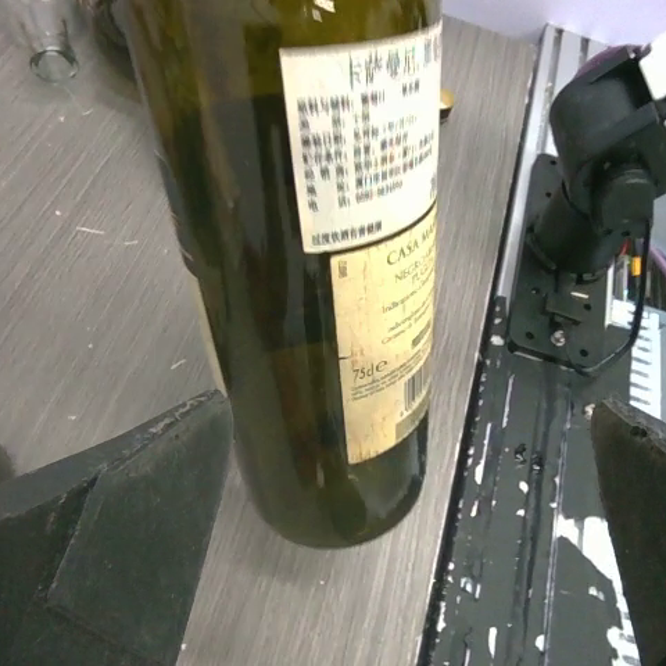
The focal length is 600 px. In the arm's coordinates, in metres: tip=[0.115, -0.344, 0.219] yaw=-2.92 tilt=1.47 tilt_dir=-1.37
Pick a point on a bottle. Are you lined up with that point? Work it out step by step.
Bottle: pixel (292, 86)
Going straight down, the gripper lands at: (366, 510)
Error right in the image ≈ -0.035 m
Error up in the image ≈ 0.043 m
Image right, in the arm's axes = (cos(yaw), sin(yaw)) = (cos(-2.92), sin(-2.92)) = (-0.976, -0.220)
Image up, in the arm's axes = (-sin(yaw), cos(yaw)) = (0.220, -0.976)
Move = error right · image right + error up · image up = -0.035 · (-0.976, -0.220) + 0.043 · (0.220, -0.976) = (0.044, -0.034) m
New position = tip + move = (0.115, -0.344) + (0.044, -0.034) = (0.159, -0.378) m
Distance to move = √(0.044² + (-0.034)²) = 0.056 m
Lined up (within 0.02 m)? 0.056 ≥ 0.02, so no
